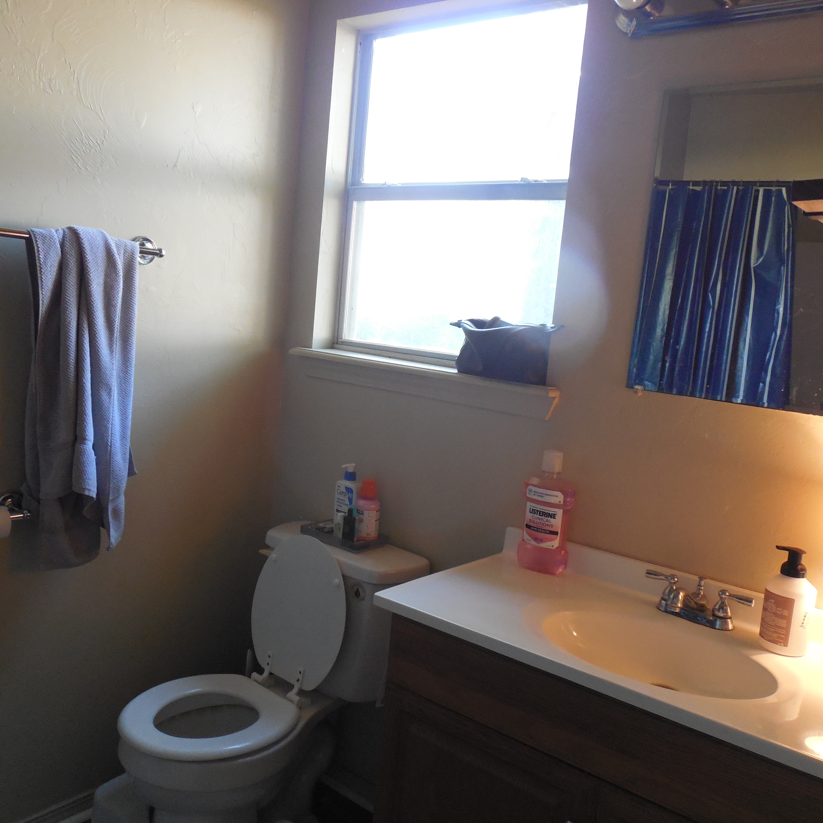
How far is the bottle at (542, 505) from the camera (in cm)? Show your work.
Opposite edges: (555, 449), (540, 572)
Actual size ≈ 27.8 cm
Apparent size = √((555 - 540)² + (572 - 449)²) = 124 px
Focal length ≈ 790 px
Distance = focal length × actual size / apparent size = 790 × 27.8 / 124 = 177.1 cm
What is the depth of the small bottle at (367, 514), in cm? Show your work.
Opposite edges: (368, 478), (367, 541)
Actual size ≈ 16.5 cm
Apparent size = √((368 - 367)² + (541 - 478)²) = 63 px
Distance = focal length × actual size / apparent size = 790 × 16.5 / 63 = 206.9 cm
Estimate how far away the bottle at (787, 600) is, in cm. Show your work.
Opposite edges: (799, 547), (780, 655)
Actual size ≈ 19.8 cm
Apparent size = √((799 - 780)² + (655 - 547)²) = 110 px
Distance = focal length × actual size / apparent size = 790 × 19.8 / 110 = 142.2 cm
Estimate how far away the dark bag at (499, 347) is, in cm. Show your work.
Opposite edges: (450, 324), (550, 338)
Actual size ≈ 24.3 cm
Apparent size = √((550 - 450)² + (338 - 324)²) = 101 px
Distance = focal length × actual size / apparent size = 790 × 24.3 / 101 = 190.1 cm
